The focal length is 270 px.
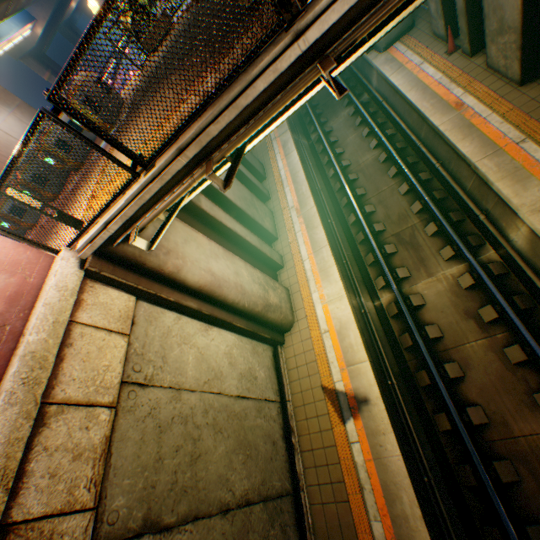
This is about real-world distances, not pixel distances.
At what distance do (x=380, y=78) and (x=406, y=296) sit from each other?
10.1 meters

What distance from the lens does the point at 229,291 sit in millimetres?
6770

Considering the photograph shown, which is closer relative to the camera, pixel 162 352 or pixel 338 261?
pixel 162 352

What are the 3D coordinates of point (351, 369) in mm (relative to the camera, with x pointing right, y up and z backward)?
(2130, -2615, -7062)

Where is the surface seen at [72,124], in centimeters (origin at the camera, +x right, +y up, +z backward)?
(-649, 479, -889)

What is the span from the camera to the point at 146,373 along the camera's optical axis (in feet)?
16.1

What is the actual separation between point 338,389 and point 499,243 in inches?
233

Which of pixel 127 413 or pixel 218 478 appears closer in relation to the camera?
pixel 127 413

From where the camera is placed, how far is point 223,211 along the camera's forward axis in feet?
27.1

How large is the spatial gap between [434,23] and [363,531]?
15.2 m

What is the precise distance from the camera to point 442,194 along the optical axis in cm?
870

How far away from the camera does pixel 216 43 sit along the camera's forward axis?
4168 millimetres

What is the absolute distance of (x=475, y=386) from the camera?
636 cm

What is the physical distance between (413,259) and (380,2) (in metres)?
7.12

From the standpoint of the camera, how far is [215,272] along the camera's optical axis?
21.5ft

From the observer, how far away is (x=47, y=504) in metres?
3.20

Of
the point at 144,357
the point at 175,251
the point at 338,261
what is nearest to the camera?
the point at 144,357

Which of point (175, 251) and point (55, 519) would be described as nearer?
point (55, 519)

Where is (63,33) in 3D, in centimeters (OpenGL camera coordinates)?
(-3283, 3766, -4297)

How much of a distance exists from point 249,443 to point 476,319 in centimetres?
635

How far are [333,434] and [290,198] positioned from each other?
8607 mm

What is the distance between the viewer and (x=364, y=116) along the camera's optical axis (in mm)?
12062

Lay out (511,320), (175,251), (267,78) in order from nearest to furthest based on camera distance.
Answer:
(267,78) < (175,251) < (511,320)
